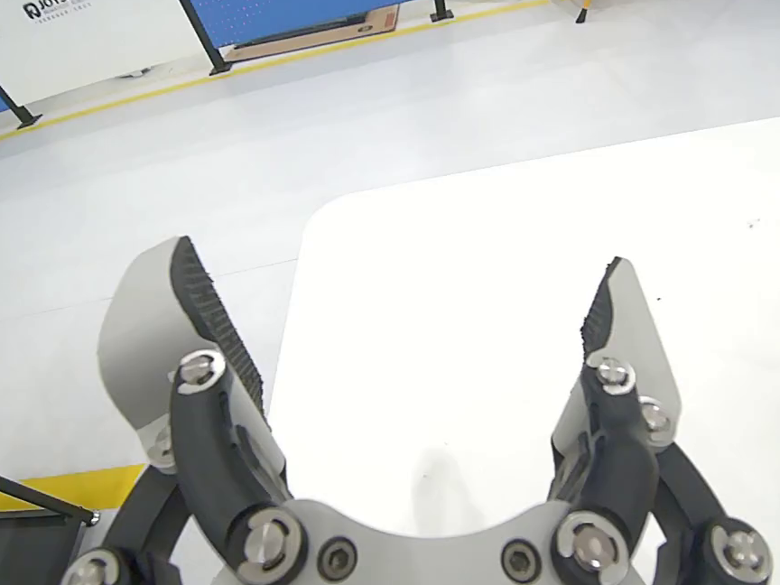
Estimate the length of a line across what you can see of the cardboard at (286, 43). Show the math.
Actual size ~ 108.7 cm
Edge pixels: (226, 59), (397, 16)
Apparent size = sqrt((397 - 226)**2 + (59 - 16)**2) = 176 px
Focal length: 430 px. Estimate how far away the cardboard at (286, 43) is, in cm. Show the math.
Distance from the camera = focal length * actual size / apparent size = 430 * 108.7 / 176 = 265.6 cm
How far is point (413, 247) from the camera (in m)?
0.38
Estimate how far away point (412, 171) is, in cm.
163.2
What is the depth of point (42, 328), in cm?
147.5
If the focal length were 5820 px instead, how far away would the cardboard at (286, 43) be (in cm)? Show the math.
Distance from the camera = focal length * actual size / apparent size = 5820 * 108.7 / 176 = 3594.5 cm
